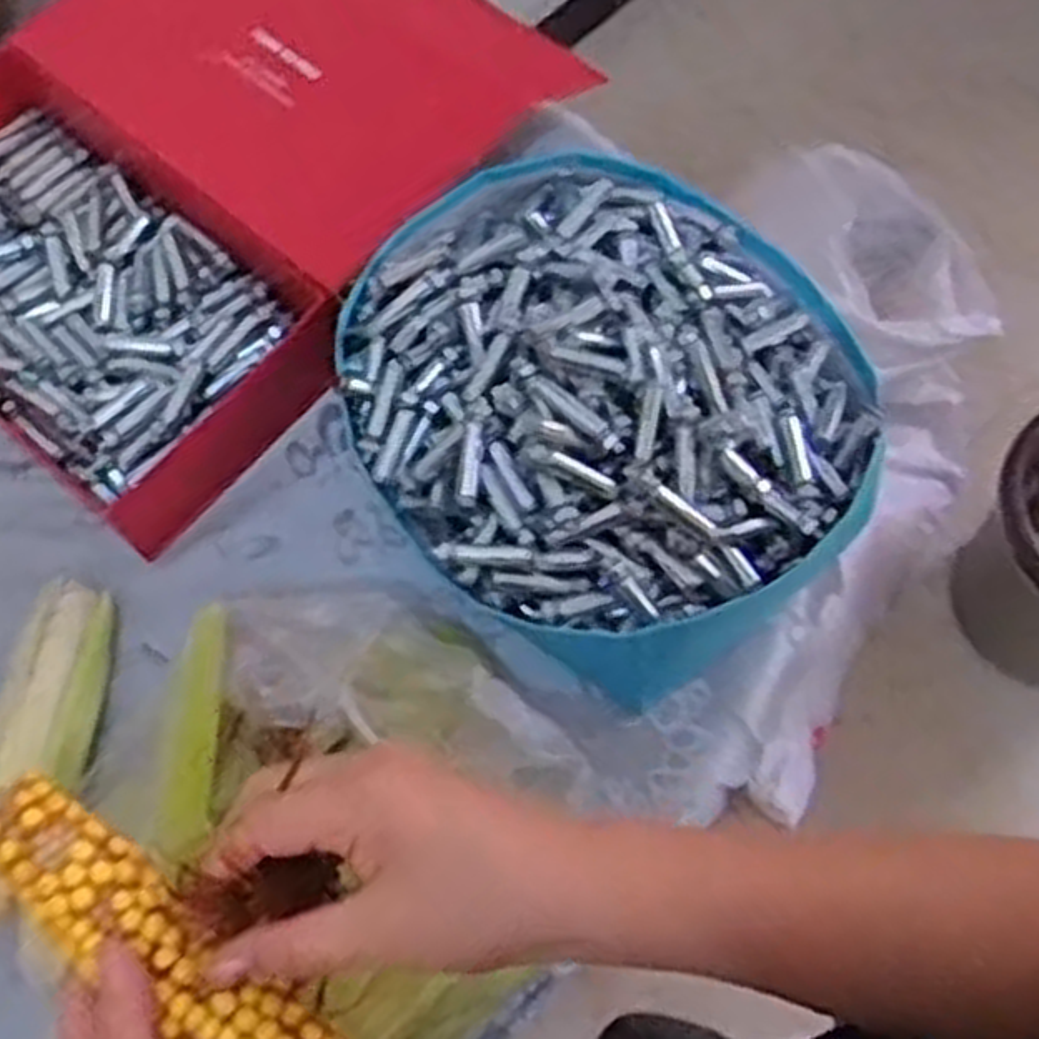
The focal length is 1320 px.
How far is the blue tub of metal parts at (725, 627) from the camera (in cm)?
74.8
